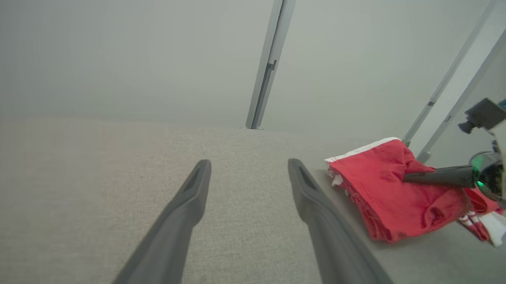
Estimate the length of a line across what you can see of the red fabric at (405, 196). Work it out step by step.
Physical size ~ 13.4 cm
Edge pixels: (378, 146), (426, 232)
Apparent size = sqrt((426 - 378)**2 + (232 - 146)**2) = 98 px
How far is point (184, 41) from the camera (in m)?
0.551
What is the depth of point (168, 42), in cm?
54.0
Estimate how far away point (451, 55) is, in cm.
89.7
